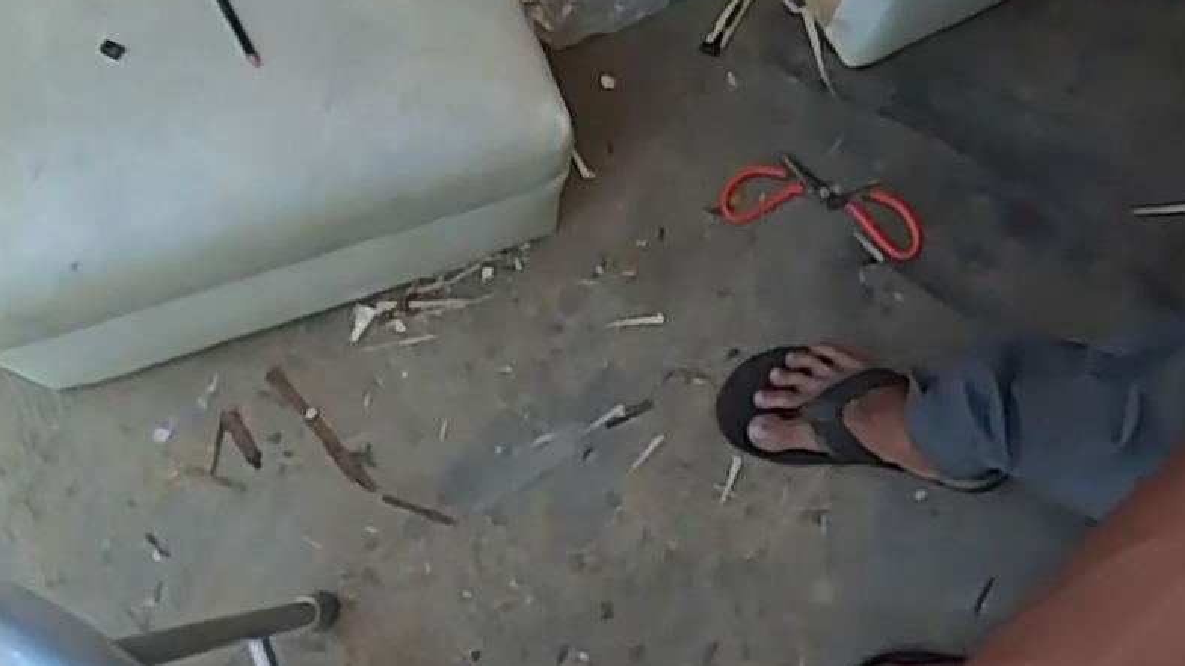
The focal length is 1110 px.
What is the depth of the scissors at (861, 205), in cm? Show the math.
Edges: (722, 185), (925, 236)
True size across the view ≈ 22.0 cm
Apparent size = √((925 − 722)² + (236 − 185)²) = 209 px
Depth = focal length × true size / apparent size = 1110 × 22.0 / 209 = 116.8 cm
